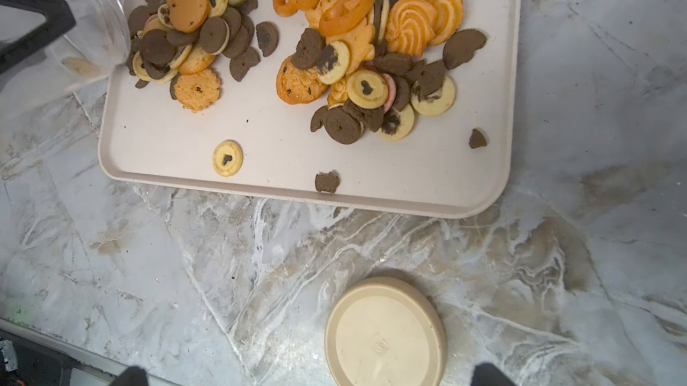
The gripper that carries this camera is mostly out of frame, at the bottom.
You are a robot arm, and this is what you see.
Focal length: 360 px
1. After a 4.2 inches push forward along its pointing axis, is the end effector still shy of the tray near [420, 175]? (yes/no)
Yes
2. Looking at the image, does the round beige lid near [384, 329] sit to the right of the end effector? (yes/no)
Yes
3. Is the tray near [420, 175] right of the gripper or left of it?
Right
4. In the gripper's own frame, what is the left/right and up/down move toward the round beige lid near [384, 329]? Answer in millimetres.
Right by 49 millimetres, then down by 108 millimetres
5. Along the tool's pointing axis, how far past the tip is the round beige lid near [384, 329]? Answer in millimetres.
115 millimetres
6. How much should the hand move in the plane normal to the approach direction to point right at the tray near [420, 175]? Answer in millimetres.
Right by 78 millimetres, then down by 28 millimetres
